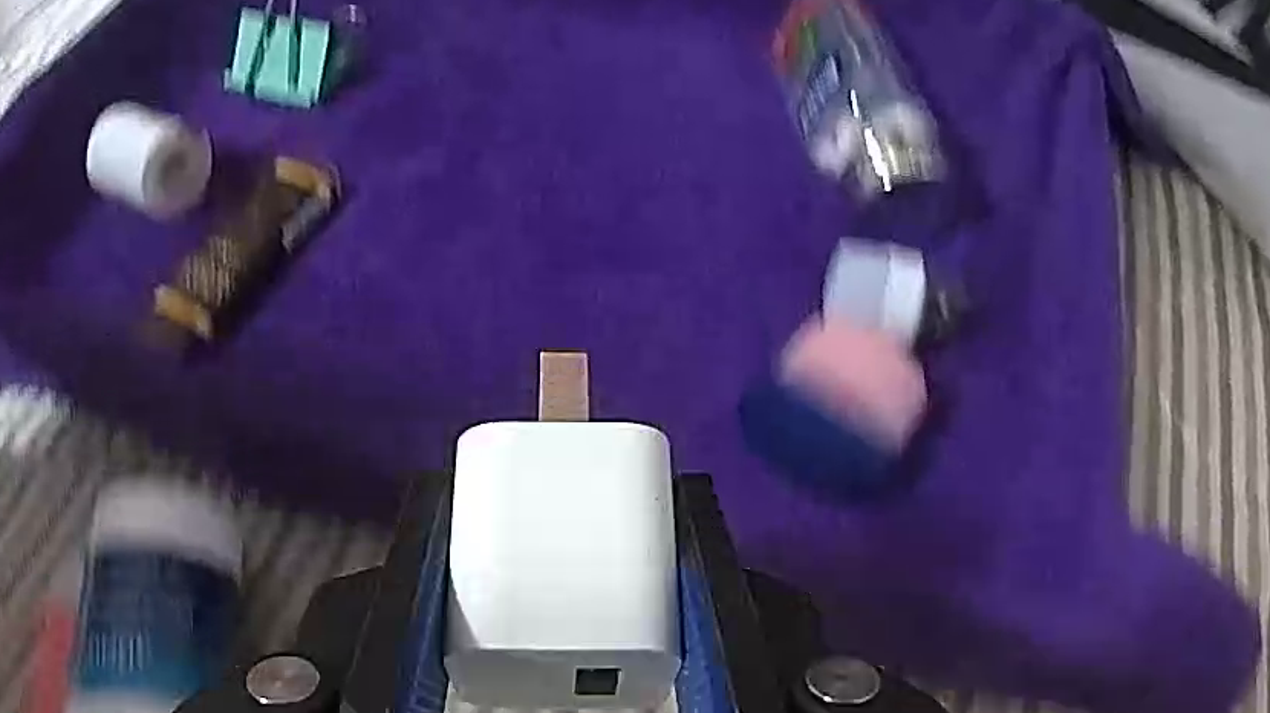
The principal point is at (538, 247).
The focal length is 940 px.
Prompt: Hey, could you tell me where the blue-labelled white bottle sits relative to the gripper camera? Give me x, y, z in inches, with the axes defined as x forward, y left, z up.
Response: (6.6, 3.3, -2.5)

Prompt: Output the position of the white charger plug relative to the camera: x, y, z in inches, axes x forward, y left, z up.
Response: (3.9, 0.0, -1.3)

